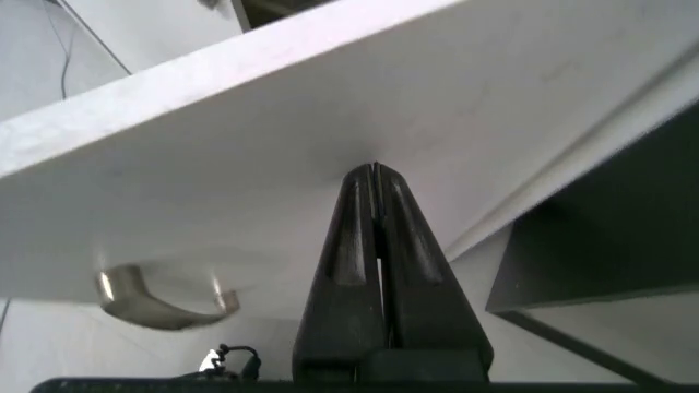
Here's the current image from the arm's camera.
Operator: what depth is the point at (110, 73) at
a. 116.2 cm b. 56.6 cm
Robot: a. 116.2 cm
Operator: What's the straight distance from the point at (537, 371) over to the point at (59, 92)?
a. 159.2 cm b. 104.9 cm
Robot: a. 159.2 cm
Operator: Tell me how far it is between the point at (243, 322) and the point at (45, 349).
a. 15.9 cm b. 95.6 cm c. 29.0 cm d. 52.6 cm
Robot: d. 52.6 cm
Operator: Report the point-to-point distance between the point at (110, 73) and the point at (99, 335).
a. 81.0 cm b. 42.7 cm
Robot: a. 81.0 cm
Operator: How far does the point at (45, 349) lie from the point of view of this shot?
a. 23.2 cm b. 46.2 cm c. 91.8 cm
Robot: c. 91.8 cm
